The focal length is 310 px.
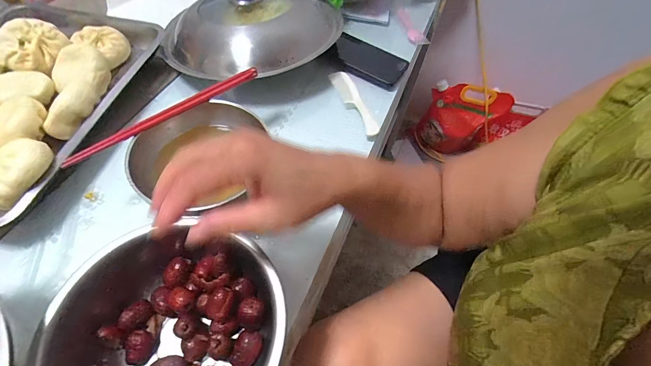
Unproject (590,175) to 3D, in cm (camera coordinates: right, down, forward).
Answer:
(17.0, -0.5, 20.1)

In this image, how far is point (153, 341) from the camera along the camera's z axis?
0.300 meters

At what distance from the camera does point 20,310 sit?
0.317 m

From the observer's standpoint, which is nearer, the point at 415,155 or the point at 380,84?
the point at 380,84

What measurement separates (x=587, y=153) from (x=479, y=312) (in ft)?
0.496

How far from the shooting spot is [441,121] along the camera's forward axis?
1011mm

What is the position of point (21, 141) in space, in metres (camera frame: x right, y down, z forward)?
(-0.350, -0.048, 0.359)

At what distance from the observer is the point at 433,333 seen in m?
0.395

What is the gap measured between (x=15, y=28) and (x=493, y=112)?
107.1 cm

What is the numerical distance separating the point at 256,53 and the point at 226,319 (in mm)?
368

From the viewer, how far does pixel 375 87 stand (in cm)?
53.5

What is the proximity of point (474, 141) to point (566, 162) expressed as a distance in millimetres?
1011

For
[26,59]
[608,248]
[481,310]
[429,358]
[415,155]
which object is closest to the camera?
[608,248]

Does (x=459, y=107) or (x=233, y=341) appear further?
(x=459, y=107)

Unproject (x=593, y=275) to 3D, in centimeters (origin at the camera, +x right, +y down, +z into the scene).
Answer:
(16.7, 5.7, 19.4)

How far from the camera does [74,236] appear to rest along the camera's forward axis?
0.368 m

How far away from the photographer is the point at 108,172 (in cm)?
40.2

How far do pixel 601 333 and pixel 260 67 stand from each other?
0.478 meters

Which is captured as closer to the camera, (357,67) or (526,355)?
(526,355)

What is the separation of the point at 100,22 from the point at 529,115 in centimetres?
106.7

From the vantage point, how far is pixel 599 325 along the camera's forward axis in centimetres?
19.2

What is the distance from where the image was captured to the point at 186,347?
0.289 metres

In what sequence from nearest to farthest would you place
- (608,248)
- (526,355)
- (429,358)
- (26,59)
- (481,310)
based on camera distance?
1. (608,248)
2. (526,355)
3. (481,310)
4. (429,358)
5. (26,59)
